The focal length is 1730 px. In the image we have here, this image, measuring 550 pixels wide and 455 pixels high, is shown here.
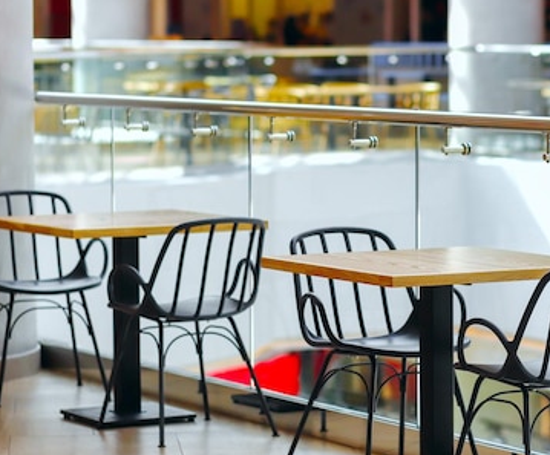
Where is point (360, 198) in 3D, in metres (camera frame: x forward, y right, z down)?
(7.05, 0.35, -0.12)

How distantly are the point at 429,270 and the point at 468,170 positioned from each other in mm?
1390

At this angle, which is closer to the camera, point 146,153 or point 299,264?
point 299,264

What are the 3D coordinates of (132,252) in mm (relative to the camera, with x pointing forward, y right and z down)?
(6606, -543, 93)

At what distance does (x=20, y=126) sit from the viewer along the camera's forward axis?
7.59 meters

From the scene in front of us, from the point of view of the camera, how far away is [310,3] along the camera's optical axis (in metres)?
28.5

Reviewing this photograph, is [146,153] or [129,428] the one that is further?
[146,153]

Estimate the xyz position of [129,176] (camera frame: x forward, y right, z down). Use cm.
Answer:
(883, -74, -26)

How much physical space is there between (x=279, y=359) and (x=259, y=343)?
0.17m

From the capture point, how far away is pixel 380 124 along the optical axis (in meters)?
6.52

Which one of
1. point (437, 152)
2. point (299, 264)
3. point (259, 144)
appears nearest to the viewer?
point (299, 264)

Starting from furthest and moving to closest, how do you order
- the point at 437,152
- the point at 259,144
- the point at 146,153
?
the point at 146,153 > the point at 259,144 > the point at 437,152

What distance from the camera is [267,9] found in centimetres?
2892

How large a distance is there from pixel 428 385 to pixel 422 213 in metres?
1.21

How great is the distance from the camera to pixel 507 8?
16572 millimetres

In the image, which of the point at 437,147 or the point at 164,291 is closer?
the point at 437,147

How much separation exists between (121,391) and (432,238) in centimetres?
137

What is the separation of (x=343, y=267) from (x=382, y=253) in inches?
15.5

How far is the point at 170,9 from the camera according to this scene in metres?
29.5

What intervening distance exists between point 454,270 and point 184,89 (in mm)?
9617

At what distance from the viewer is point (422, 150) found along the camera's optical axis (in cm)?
627

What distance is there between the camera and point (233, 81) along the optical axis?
14773 mm

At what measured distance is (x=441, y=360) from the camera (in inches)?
199
